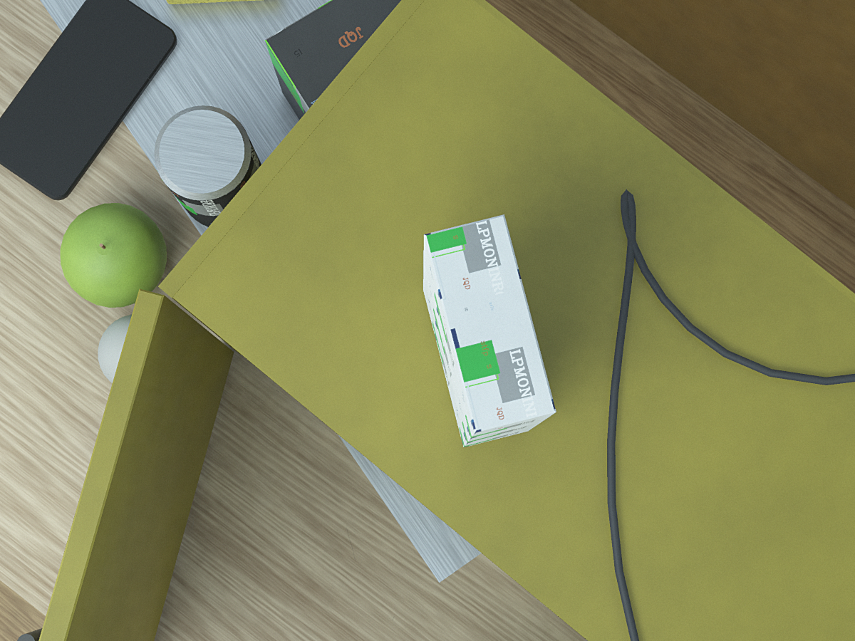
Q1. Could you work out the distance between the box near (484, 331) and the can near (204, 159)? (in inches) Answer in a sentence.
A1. distance from the box near (484, 331) to the can near (204, 159) is roughly 17.6 in

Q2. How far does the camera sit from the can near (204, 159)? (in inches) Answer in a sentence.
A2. The camera depth at the can near (204, 159) is 41.8 in.

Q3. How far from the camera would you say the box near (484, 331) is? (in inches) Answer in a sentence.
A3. Along the camera's viewing axis, the box near (484, 331) is 26.3 in out.

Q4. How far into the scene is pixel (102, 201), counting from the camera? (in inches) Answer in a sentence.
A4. The photo places pixel (102, 201) at a depth of 46.6 in.

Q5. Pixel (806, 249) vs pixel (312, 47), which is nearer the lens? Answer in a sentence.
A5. Out of pixel (806, 249) and pixel (312, 47), closest to the camera is pixel (312, 47).

